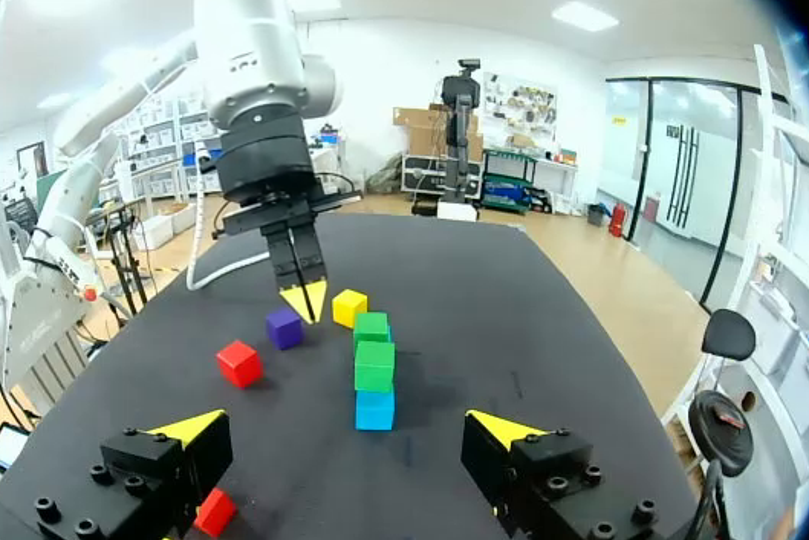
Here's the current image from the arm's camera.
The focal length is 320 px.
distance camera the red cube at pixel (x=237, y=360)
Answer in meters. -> 0.284 meters.
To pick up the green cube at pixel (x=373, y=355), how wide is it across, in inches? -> 1.1 inches.
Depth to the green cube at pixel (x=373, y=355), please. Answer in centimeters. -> 25.0 centimeters.
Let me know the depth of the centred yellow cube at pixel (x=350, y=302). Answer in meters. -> 0.375 meters.
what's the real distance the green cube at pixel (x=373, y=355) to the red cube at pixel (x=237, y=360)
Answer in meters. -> 0.129 meters.
